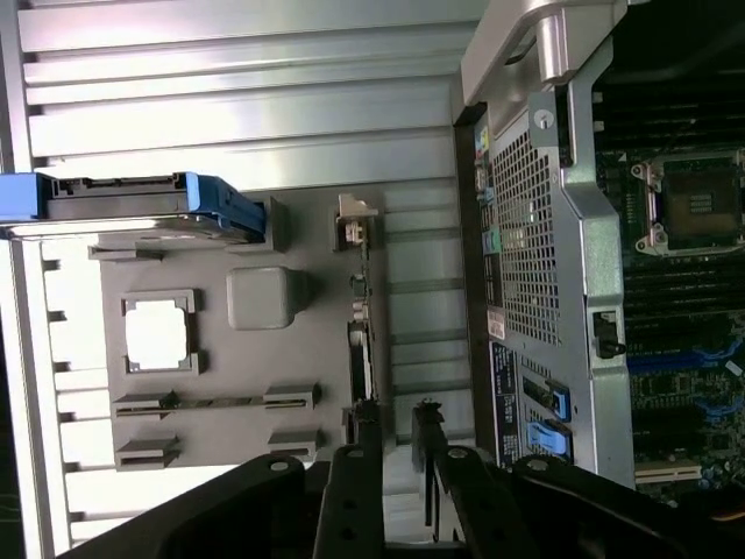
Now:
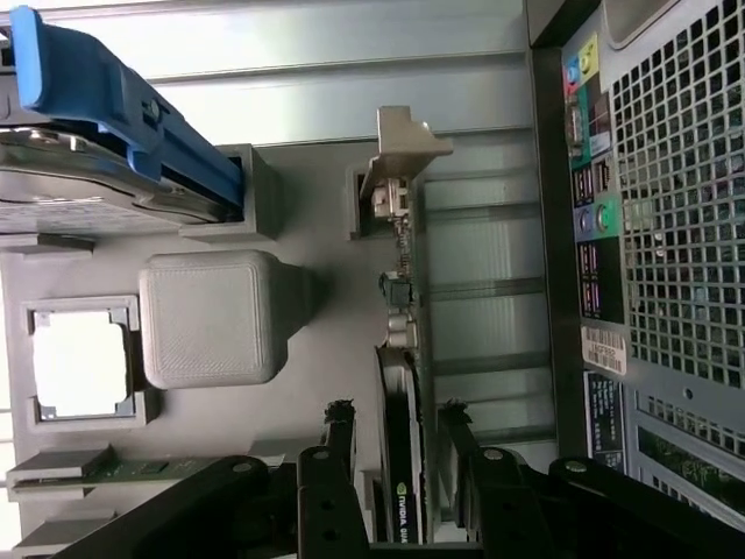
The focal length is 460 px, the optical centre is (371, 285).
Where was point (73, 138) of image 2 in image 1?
[199, 216]
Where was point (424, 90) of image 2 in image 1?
[384, 151]
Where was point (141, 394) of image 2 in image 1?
[195, 355]
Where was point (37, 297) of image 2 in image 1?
[126, 290]
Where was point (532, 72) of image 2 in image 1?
[454, 142]
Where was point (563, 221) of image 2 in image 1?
[474, 241]
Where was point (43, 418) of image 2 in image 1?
[131, 370]
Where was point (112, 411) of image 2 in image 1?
[176, 366]
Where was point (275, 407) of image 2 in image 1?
[283, 364]
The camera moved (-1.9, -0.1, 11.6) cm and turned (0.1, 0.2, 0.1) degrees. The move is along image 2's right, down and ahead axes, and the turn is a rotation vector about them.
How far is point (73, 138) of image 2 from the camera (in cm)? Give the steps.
In image 1: (199, 216)
Lens distortion: small
With the camera's turn undone = (199, 216) rotated by (-0.1, -0.2, -0.1) degrees = (197, 217)
Shift in x = 197 − 73 = 124 px
Pixels from centre = 197 − 371 = -174 px
Depth = (focal length × move right − pixels from centre × move ahead) ÷ shift = (460 × (-1.9) − (-174) × 11.6) ÷ 124 = (-874 − (-2018.4)) ÷ 124 = 1144.4 ÷ 124 = 9.2 cm
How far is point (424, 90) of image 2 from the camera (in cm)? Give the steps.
In image 1: (384, 151)
Lens distortion: small
With the camera's turn undone = (384, 151) rotated by (-0.1, -0.2, -0.1) degrees = (382, 152)
Shift in y = 152 − 90 = 62 px
Pixels from centre = 152 − 285 = -133 px
Depth = (focal length × move down − pixels from centre × move ahead) ÷ shift = (460 × (-0.1) − (-133) × 11.6) ÷ 62 = (-46 − (-1542.8)) ÷ 62 = 1496.8 ÷ 62 = 24.1 cm
